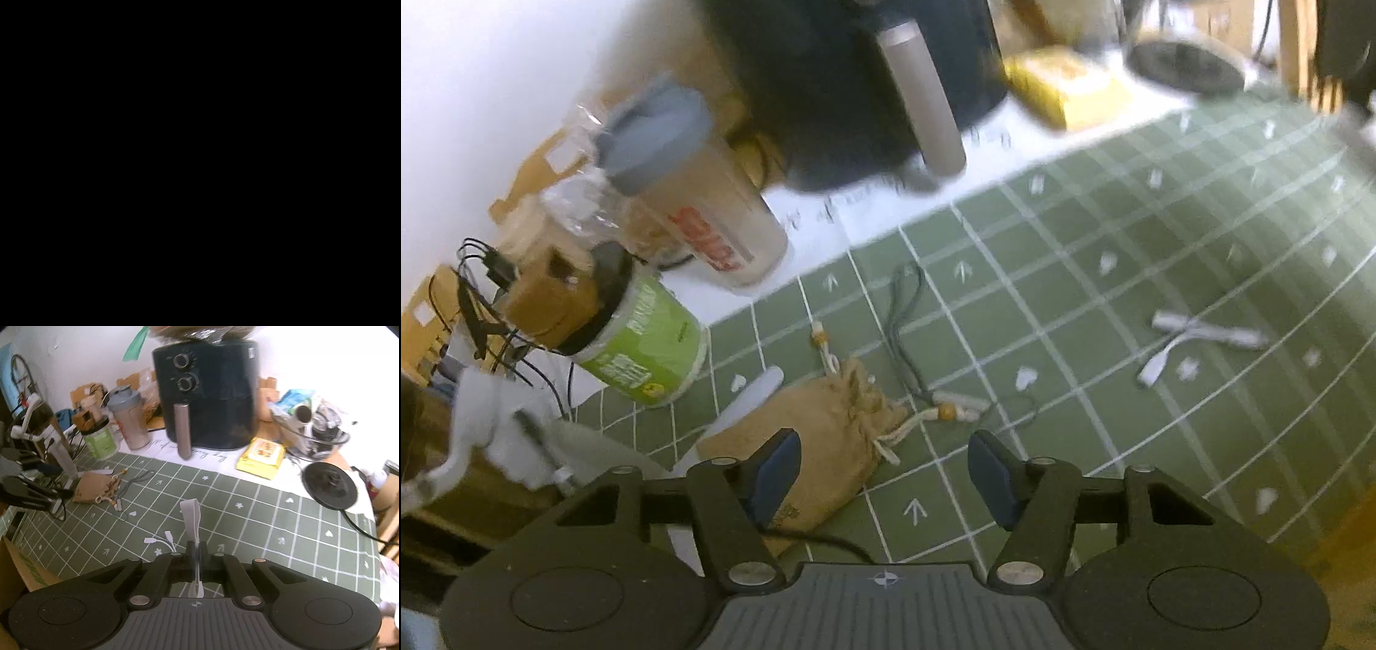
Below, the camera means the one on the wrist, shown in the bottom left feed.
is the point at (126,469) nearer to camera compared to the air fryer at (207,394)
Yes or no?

no

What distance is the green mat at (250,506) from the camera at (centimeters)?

36.5 cm

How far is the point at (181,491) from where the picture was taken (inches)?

16.3 in

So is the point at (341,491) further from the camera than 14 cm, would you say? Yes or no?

yes

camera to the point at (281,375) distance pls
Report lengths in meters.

0.554 m

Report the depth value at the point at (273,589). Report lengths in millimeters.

62 mm

